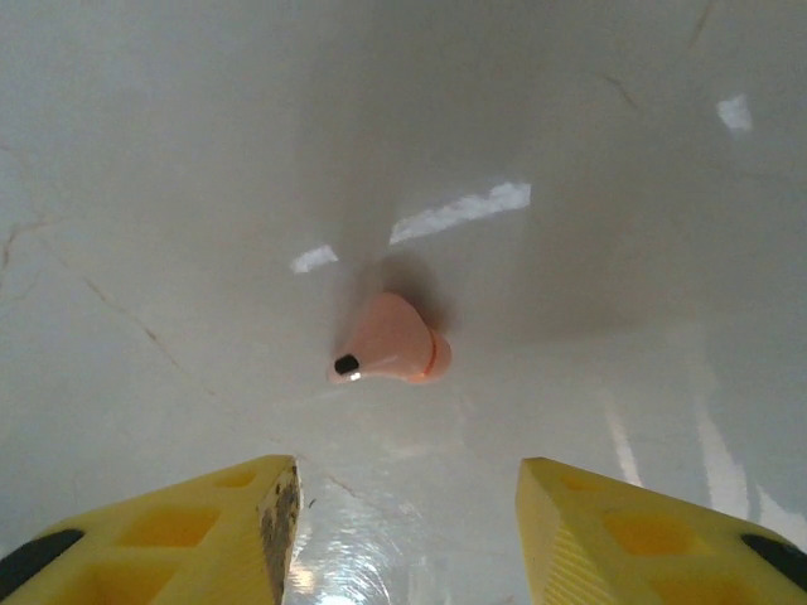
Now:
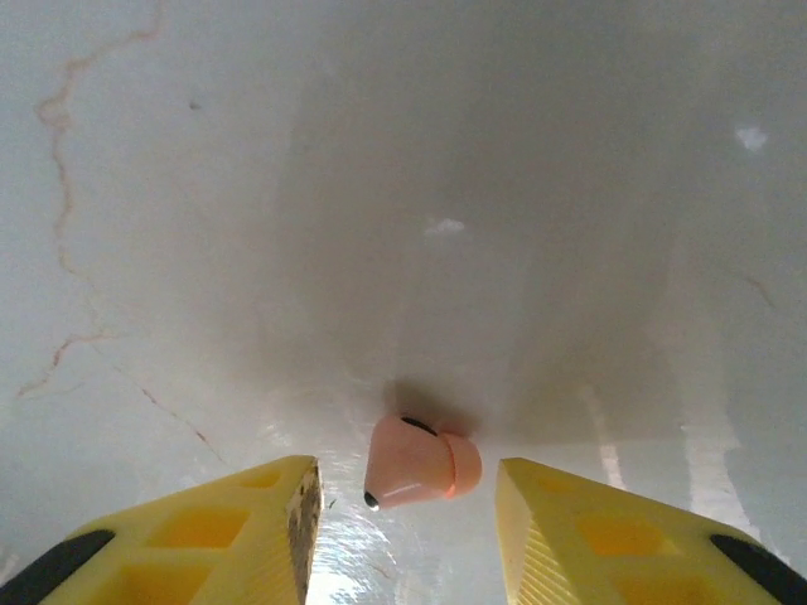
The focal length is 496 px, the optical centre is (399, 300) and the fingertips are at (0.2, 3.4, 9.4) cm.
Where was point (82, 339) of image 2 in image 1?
[26, 229]
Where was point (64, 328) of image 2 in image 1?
[7, 217]
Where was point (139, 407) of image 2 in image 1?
[88, 305]
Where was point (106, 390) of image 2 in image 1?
[56, 289]
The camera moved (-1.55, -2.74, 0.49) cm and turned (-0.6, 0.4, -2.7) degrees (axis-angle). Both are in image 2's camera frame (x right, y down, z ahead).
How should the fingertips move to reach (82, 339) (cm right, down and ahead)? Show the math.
Match in image 1: (26, 229)
Lens distortion: small
With the camera's turn undone = (26, 229) rotated by (0.6, -0.4, 2.7) degrees = (24, 206)
Disparity in y = 206 − 339 = -133 px
Pixels from centre = 206 − 300 = -94 px
Depth = (focal length × move down − pixels from centre × move ahead) ÷ disparity = (496 × (-2.74) − (-94) × 0.49) ÷ (-133) = (-1359.04 − (-46.06)) ÷ (-133) = -1312.98 ÷ (-133) = 9.9 cm
Right of the camera = (x − centre x) × depth ÷ focal length = (82 − 399) × 9.9 ÷ 496 = -6.3 cm
Down from the camera = (y − centre y) × depth ÷ focal length = (339 − 300) × 9.9 ÷ 496 = 0.8 cm
From the fingertips = (right, down, depth) − fingertips = (-6.3, 0.8, 9.9) − (0.2, 3.4, 9.4) = (-6.5, -2.6, 0.5) cm
Between the fingers? no
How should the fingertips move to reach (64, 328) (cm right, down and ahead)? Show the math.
Match in image 1: (7, 217)
Lens distortion: small
With the camera's turn undone = (7, 217) rotated by (0.6, -0.4, 2.7) degrees = (5, 193)
Disparity in y = 193 − 328 = -135 px
Pixels from centre = 193 − 300 = -107 px
Depth = (focal length × move down − pixels from centre × move ahead) ÷ disparity = (496 × (-2.74) − (-107) × 0.49) ÷ (-135) = (-1359.04 − (-52.43)) ÷ (-135) = -1306.61 ÷ (-135) = 9.7 cm
Right of the camera = (x − centre x) × depth ÷ focal length = (64 − 399) × 9.7 ÷ 496 = -6.6 cm
Down from the camera = (y − centre y) × depth ÷ focal length = (328 − 300) × 9.7 ÷ 496 = 0.5 cm
From the fingertips = (right, down, depth) − fingertips = (-6.6, 0.5, 9.7) − (0.2, 3.4, 9.4) = (-6.8, -2.9, 0.3) cm
Between the fingers? no
